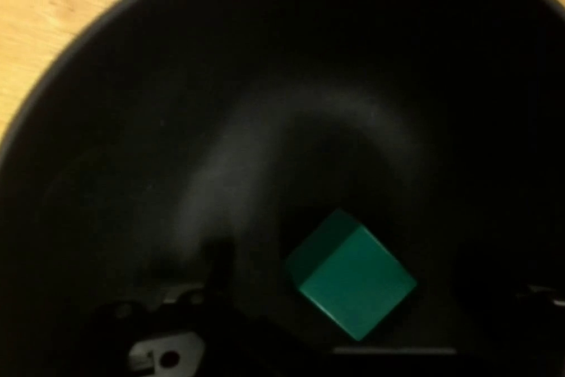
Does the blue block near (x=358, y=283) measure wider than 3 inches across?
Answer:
No
